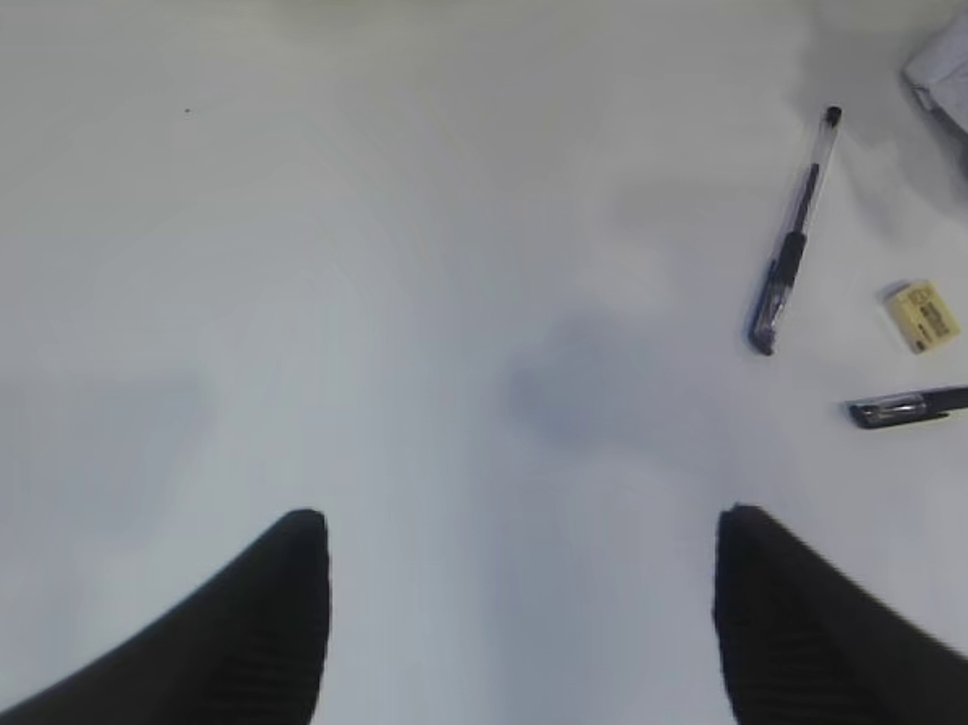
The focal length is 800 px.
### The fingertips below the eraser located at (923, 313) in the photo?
Yes.

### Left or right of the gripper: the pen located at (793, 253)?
Right.

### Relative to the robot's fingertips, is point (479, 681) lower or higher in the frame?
Lower.

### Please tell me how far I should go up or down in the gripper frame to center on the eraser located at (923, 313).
2.1 in down.

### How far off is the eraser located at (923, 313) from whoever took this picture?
Approx. 15.8 in.

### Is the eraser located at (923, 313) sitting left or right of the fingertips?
Right.

